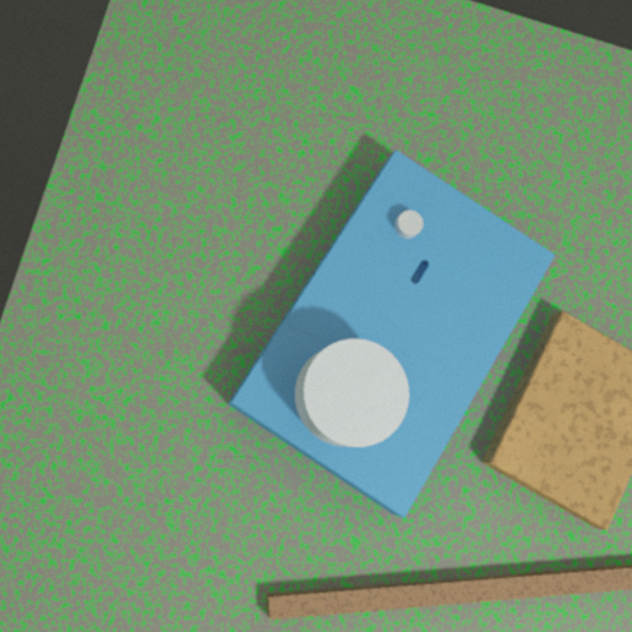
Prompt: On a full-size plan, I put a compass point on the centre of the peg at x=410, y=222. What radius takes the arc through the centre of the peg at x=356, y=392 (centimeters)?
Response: Roughly 9.8 cm.

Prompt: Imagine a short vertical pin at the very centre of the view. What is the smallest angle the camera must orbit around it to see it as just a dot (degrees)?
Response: Roughly 14°.

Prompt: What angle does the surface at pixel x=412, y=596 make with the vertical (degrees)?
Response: Roughly 90°.

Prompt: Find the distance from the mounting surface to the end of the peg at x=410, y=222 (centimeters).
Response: Roughly 0.7 cm.

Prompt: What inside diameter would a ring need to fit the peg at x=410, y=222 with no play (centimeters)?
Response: Roughly 1.4 cm.

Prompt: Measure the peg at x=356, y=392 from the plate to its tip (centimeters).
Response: Roughly 2.8 cm.

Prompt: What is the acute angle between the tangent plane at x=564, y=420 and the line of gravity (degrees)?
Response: Roughly 90°.

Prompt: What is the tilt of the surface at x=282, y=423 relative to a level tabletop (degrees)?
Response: Roughly 1°.

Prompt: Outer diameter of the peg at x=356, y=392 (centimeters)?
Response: Roughly 5.1 cm.

